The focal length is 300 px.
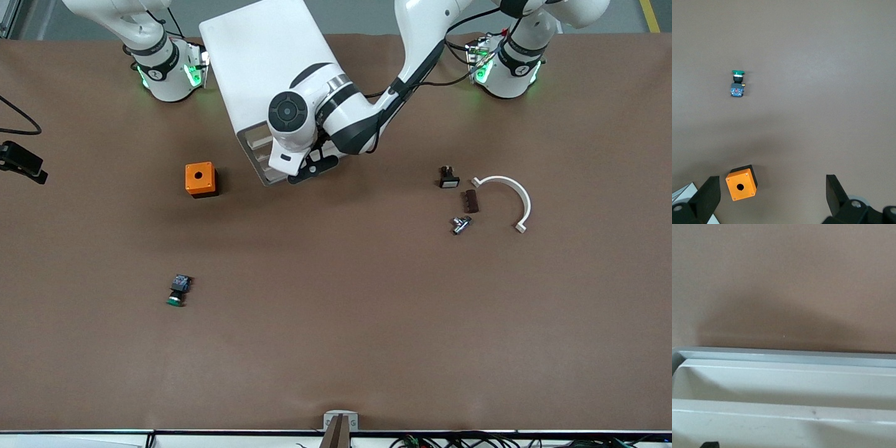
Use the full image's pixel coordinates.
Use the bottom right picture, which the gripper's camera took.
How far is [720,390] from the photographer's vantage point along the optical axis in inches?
10.77

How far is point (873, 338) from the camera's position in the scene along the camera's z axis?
0.253 metres

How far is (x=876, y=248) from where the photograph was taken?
0.727ft

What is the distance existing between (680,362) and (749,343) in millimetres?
63

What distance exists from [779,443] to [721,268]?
0.494 ft

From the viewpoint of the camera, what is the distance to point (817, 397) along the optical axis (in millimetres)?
255

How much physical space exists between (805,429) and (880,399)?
0.282 ft

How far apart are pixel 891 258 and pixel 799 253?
0.072 meters

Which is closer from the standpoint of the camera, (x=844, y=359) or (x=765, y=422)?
(x=765, y=422)

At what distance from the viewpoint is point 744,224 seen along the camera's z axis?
9.47 inches

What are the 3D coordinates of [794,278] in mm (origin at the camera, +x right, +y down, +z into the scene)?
(9, -47, 249)

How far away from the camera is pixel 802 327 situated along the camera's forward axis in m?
0.266

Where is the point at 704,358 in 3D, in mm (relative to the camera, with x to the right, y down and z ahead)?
(-71, 21, 283)

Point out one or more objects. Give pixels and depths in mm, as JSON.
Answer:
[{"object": "duller grey cabinet", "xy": [833, 356], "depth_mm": 256}]

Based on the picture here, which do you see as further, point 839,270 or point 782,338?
point 782,338

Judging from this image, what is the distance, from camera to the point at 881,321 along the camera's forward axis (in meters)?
0.245

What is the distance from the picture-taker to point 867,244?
0.730ft

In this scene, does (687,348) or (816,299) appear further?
(687,348)
